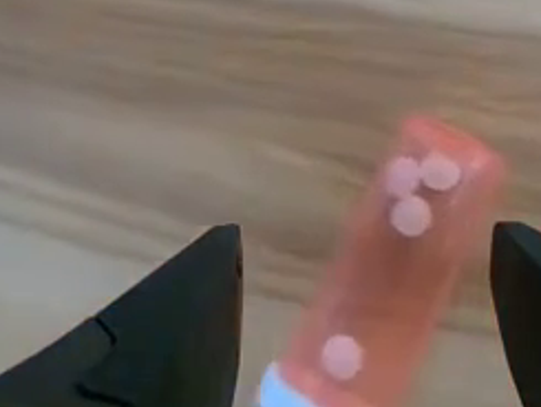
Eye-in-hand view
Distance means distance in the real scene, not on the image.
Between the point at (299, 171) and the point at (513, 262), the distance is 6.6 cm.
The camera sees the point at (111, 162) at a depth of 16.1 cm.
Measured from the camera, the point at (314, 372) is 15.3 cm away.
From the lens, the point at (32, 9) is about 16.5 cm away.
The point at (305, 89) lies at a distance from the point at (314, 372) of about 6.0 cm.
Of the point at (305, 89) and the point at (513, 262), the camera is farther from the point at (305, 89).
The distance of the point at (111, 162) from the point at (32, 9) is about 4.1 cm.
